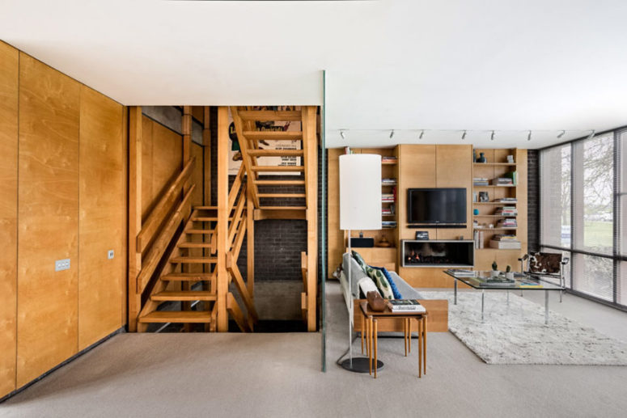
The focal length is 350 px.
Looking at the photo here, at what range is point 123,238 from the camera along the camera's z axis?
4211mm

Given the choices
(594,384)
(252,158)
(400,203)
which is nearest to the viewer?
(594,384)

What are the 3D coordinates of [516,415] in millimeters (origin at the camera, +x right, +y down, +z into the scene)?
(1449, 1473, 2518)

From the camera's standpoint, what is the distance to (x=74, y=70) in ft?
10.4

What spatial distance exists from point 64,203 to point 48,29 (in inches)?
58.5

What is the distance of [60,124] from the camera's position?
125 inches

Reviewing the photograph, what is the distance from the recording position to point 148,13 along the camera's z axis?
2262 millimetres

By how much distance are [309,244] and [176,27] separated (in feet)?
8.85

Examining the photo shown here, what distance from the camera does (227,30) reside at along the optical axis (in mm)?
2494

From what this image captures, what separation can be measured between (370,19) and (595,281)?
5905 millimetres

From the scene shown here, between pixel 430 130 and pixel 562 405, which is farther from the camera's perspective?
pixel 430 130

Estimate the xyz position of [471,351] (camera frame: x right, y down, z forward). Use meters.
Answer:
(1.64, 1.48, 3.66)

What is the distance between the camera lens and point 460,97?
4133mm

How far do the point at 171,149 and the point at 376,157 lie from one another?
3.74 metres

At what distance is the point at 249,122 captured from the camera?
16.1 ft

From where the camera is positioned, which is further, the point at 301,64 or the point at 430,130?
the point at 430,130

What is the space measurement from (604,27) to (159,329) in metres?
5.73

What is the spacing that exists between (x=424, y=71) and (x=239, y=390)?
3.28 meters

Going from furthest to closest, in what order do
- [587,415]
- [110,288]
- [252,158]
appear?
[252,158] → [110,288] → [587,415]

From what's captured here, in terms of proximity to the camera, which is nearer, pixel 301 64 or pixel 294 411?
pixel 294 411

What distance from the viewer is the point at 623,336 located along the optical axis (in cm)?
407

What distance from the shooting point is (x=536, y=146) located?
692cm

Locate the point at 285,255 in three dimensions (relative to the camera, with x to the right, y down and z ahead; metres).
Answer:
(-0.57, 0.94, 7.06)
